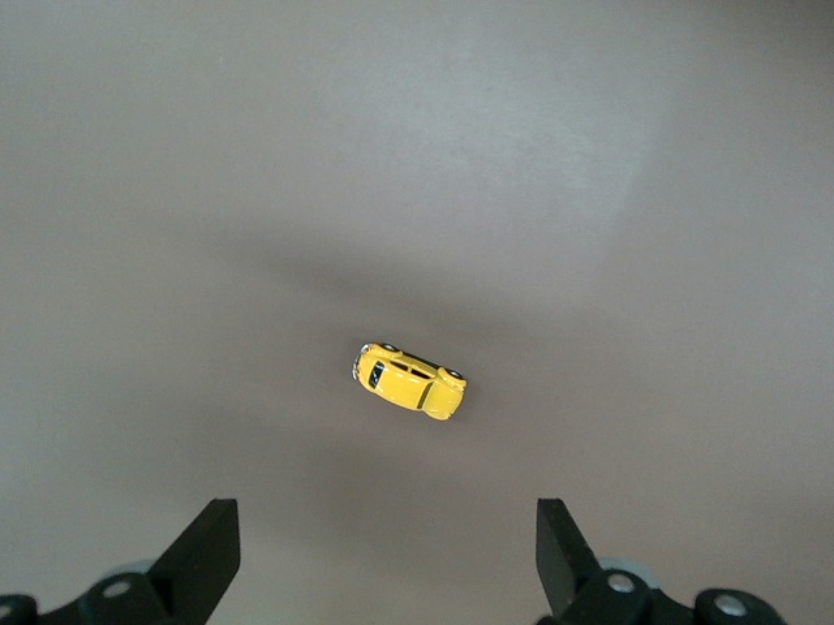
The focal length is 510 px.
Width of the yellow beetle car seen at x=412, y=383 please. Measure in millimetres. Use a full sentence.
Measured across, the yellow beetle car seen at x=412, y=383 comes to 49 mm.
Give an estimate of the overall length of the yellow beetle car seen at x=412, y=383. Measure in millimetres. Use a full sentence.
Along its longest axis, the yellow beetle car seen at x=412, y=383 measures 107 mm.
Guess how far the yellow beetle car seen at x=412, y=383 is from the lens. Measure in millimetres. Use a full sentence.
Relative to the camera, the yellow beetle car seen at x=412, y=383 sits at a depth of 467 mm.
